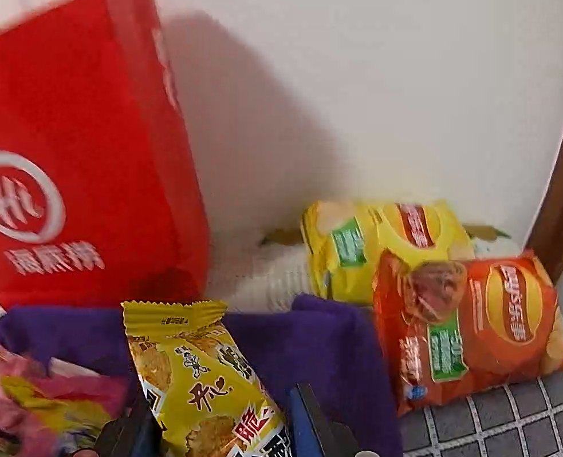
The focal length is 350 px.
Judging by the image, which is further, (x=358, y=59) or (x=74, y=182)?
(x=358, y=59)

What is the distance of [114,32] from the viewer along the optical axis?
0.495ft

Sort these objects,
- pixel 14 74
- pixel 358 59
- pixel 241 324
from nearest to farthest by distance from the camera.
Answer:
1. pixel 14 74
2. pixel 241 324
3. pixel 358 59

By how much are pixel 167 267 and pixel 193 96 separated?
0.159 m

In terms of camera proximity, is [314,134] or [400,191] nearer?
[314,134]

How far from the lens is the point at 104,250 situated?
0.240 metres

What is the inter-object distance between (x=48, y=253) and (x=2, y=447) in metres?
0.161

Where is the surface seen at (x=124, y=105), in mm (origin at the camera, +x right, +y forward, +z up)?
(-84, 177, 73)

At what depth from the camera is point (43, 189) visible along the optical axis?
7.74 inches

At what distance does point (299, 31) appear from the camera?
277 mm

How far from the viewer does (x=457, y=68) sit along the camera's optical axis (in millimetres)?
303

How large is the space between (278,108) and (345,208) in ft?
0.365

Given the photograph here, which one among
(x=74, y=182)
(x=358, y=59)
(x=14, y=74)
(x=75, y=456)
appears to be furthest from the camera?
(x=358, y=59)

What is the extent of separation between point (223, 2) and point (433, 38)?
19.2 centimetres

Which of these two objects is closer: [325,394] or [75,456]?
[75,456]

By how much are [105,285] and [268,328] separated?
14.1cm

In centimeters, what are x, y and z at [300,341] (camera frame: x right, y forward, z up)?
(1.5, 24.9, -8.2)

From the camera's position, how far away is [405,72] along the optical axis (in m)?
0.306

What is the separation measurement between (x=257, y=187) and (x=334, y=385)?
218 mm

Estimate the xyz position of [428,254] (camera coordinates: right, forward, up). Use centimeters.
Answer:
(13.1, 29.6, -1.8)

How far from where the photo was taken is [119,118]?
18.1 centimetres

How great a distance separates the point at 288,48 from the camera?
286 mm

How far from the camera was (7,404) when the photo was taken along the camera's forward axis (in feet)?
0.570
